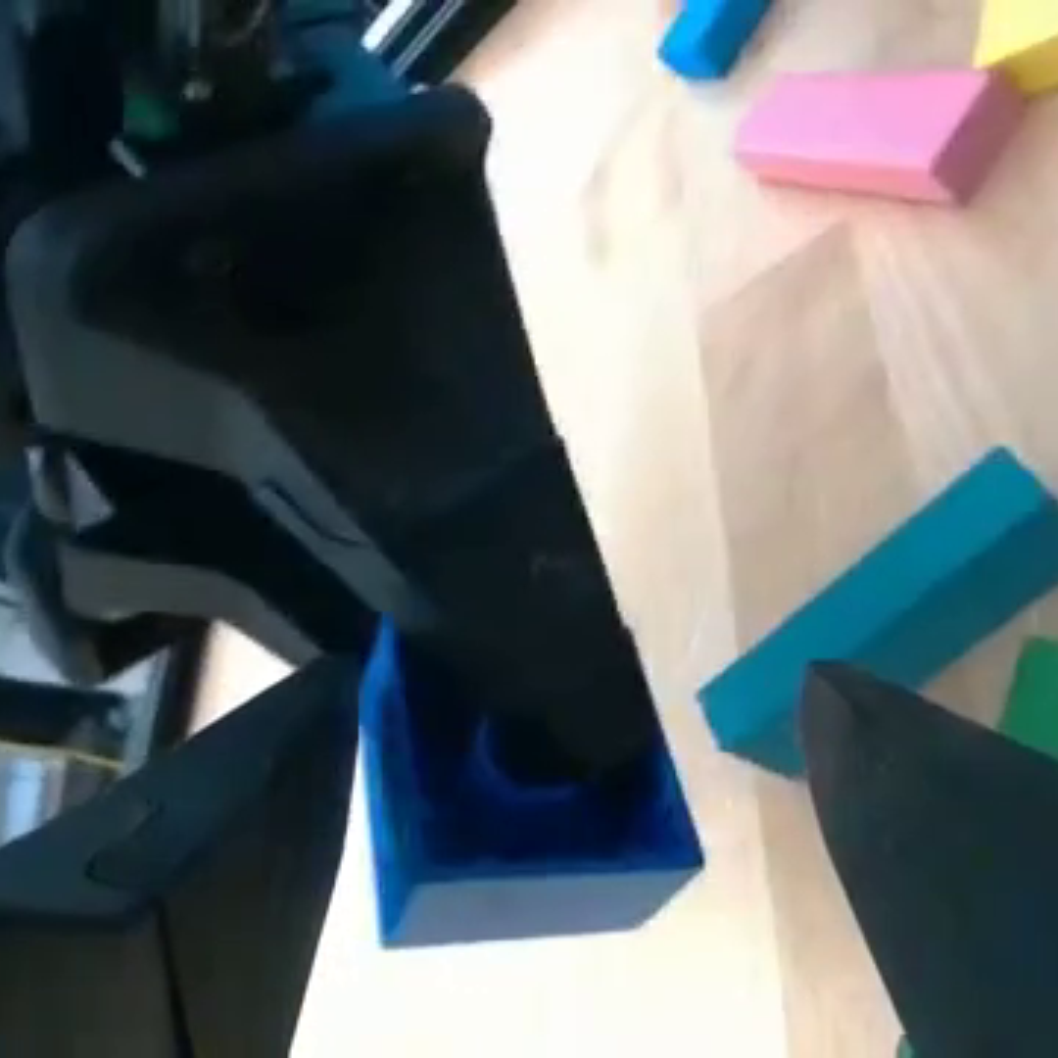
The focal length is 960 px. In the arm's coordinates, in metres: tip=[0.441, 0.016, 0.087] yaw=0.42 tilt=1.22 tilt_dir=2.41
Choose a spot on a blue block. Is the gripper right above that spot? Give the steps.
Blue block: at (515, 818)
Spot straight below the gripper: (595, 704)
Offset right in the picture ≈ -0.008 m
Offset up in the picture ≈ -0.013 m
Picture right, in the arm's axes = (cos(yaw), sin(yaw)) = (cos(0.42), sin(0.42)) = (0.913, 0.408)
Picture up, in the arm's axes = (-sin(yaw), cos(yaw)) = (-0.408, 0.913)
Move = offset right * picture right + offset up * picture up = -0.008 * (0.913, 0.408) + (-0.013) * (-0.408, 0.913) = (-0.002, -0.015) m
New position = tip + move = (0.441, 0.016) + (-0.002, -0.015) = (0.439, 0.001) m
Distance to move = sqrt((-0.002)^2 + (-0.015)^2) = 0.015 m
Lined up (within 0.02 m)? 0.015 < 0.02, so yes
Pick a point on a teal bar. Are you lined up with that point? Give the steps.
Teal bar: at (897, 601)
Spot straight below the gripper: (595, 704)
Offset right in the picture ≈ 0.011 m
Offset up in the picture ≈ 0.040 m
Picture right, in the arm's axes = (cos(yaw), sin(yaw)) = (cos(0.42), sin(0.42)) = (0.913, 0.408)
Picture up, in the arm's axes = (-sin(yaw), cos(yaw)) = (-0.408, 0.913)
Move = offset right * picture right + offset up * picture up = 0.011 * (0.913, 0.408) + 0.040 * (-0.408, 0.913) = (-0.006, 0.041) m
New position = tip + move = (0.441, 0.016) + (-0.006, 0.041) = (0.435, 0.057) m
Distance to move = sqrt((-0.006)^2 + 0.041^2) = 0.041 m
Lined up (within 0.02 m)? 0.041 >= 0.02, so no
